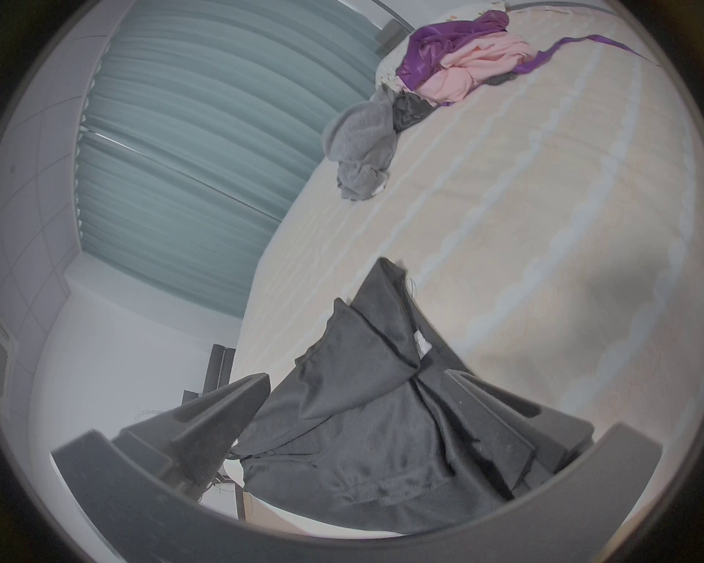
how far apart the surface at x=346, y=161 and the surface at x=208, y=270 214.5 centimeters
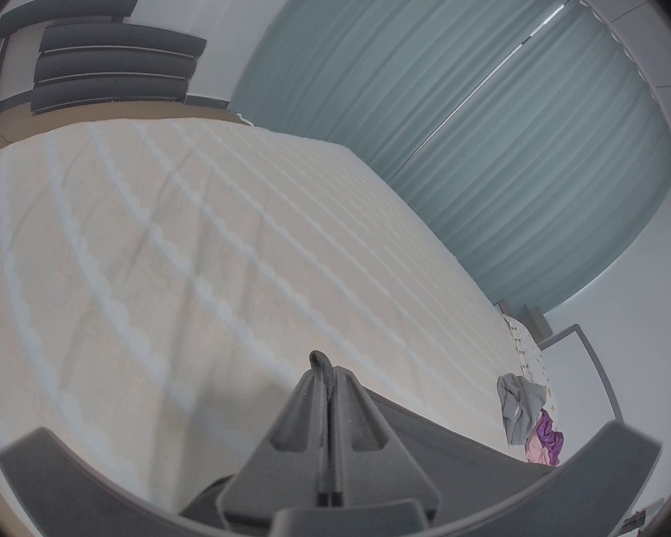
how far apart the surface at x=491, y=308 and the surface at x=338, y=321 118.3 centimeters
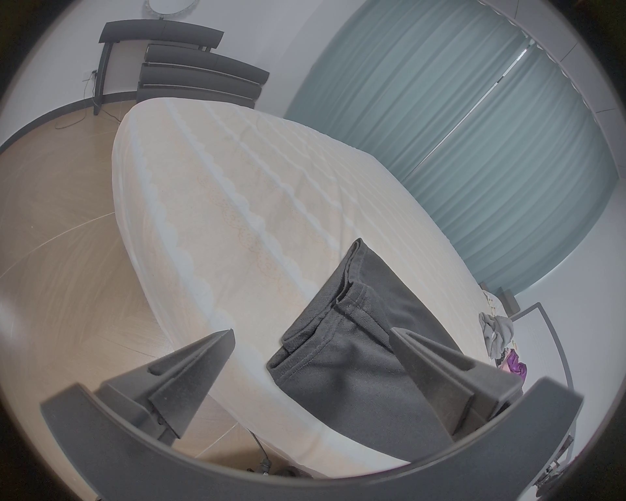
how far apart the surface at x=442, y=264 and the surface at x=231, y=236 63.9 centimeters
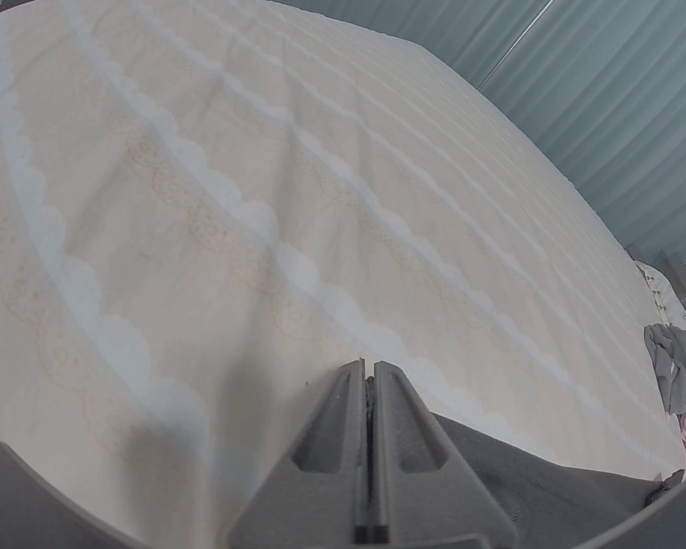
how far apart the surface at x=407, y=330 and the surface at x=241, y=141 14.4 centimeters
